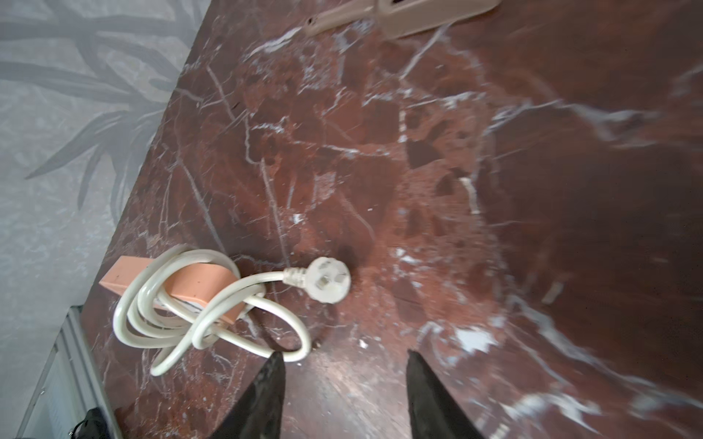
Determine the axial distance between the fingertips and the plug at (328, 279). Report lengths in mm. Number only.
87

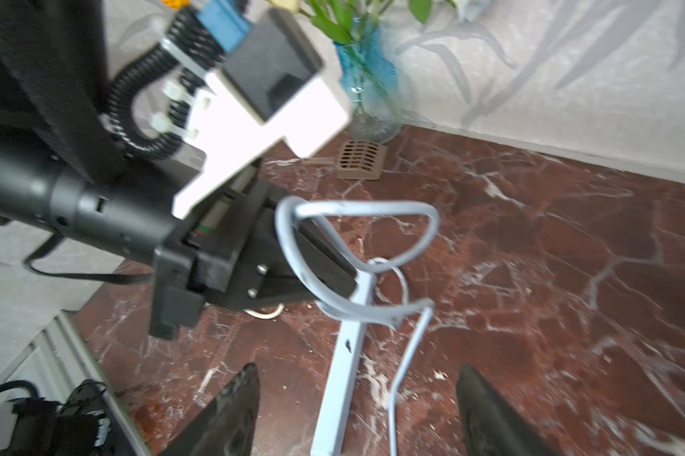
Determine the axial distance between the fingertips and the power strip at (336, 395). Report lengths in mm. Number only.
151

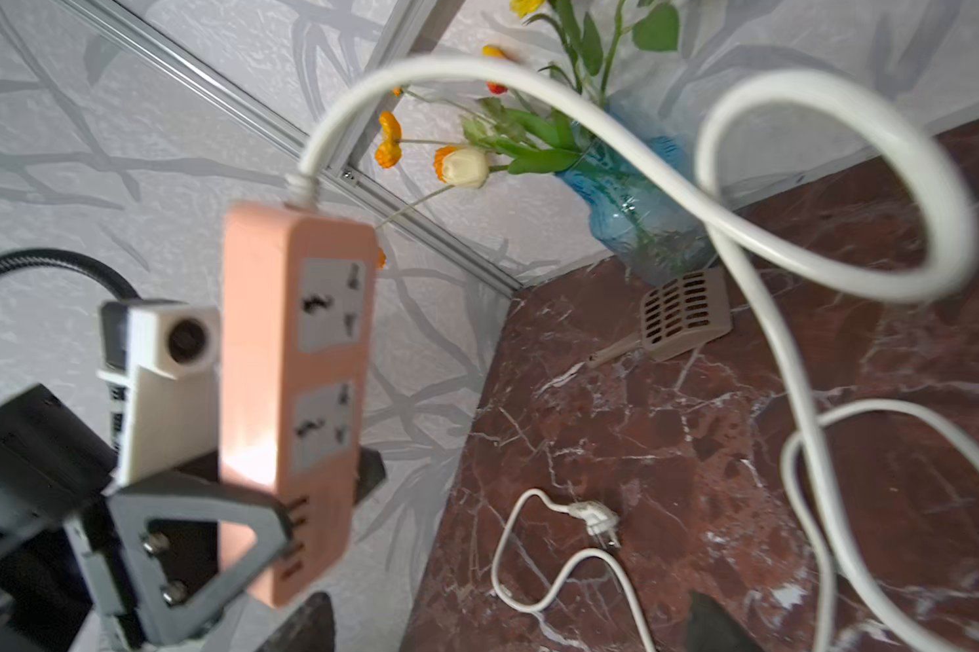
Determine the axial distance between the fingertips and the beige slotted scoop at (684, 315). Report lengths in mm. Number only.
389

